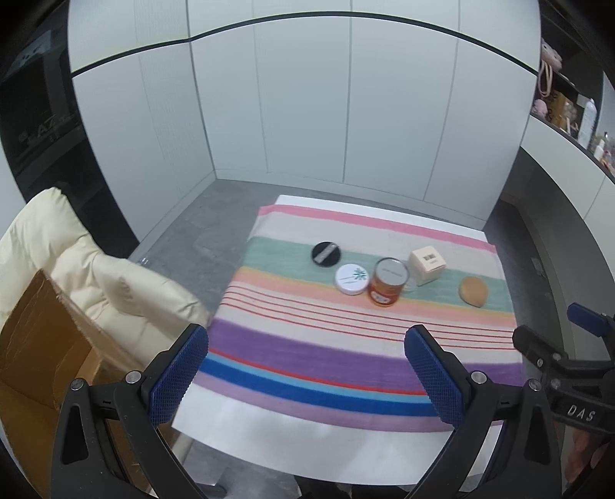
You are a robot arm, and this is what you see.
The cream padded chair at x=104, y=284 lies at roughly 36 cm from the camera.
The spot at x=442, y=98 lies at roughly 75 cm from the camera.
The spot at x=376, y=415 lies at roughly 26 cm from the camera.
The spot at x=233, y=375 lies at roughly 30 cm from the camera.
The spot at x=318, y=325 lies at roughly 35 cm from the camera.
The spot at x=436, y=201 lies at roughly 116 cm from the camera.
